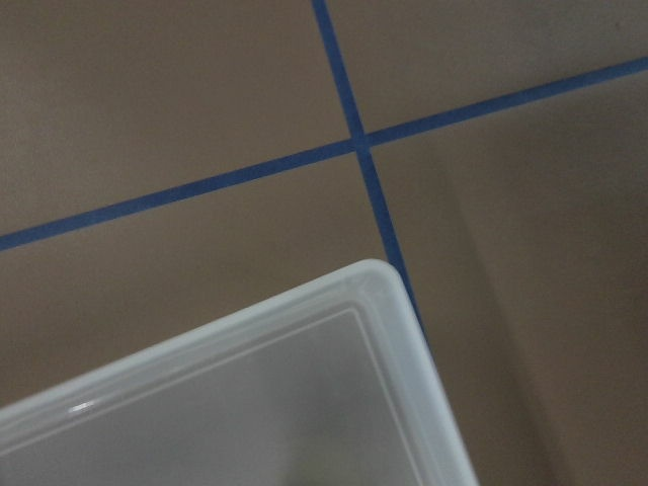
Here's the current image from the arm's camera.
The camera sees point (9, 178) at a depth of 356 mm.
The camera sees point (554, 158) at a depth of 354 mm.
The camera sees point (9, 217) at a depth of 350 mm.
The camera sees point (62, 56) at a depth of 373 mm.
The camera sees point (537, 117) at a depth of 360 mm.
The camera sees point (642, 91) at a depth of 362 mm.
